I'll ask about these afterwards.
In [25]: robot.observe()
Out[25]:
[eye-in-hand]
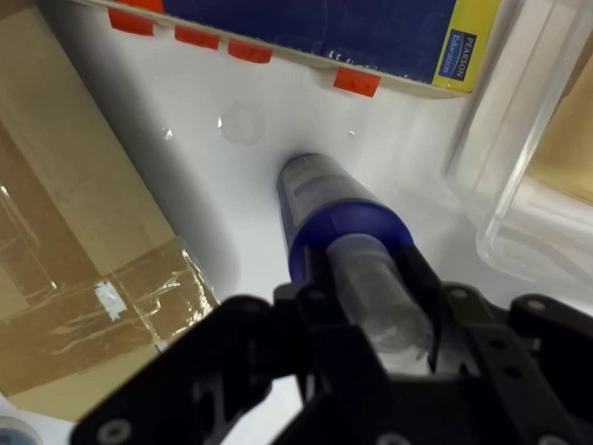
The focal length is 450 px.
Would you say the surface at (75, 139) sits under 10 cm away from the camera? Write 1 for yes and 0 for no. 0
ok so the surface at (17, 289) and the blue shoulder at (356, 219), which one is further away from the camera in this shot surface at (17, 289)
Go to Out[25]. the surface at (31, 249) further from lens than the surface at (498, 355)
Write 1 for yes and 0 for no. 1
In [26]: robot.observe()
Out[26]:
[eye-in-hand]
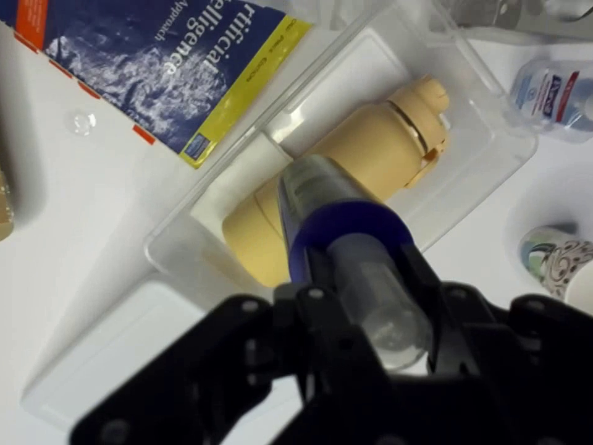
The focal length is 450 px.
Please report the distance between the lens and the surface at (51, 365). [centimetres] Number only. 53.8
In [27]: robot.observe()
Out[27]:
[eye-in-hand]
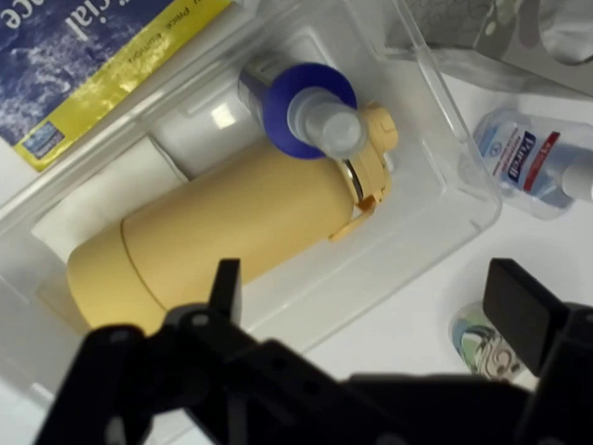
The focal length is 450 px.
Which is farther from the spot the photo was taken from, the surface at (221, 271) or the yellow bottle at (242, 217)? yellow bottle at (242, 217)
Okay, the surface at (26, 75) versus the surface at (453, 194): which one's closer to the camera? surface at (26, 75)
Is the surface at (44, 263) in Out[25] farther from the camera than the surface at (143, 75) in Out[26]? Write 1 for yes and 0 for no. 0
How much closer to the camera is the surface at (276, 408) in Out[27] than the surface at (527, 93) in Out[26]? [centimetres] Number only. 40.7
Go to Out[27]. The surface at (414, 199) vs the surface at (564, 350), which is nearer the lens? surface at (564, 350)
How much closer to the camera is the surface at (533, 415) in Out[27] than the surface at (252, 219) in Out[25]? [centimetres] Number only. 24.4
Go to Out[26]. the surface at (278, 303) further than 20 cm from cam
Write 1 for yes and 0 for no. 0
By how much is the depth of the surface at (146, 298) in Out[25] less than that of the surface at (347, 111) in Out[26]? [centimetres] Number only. 22.7
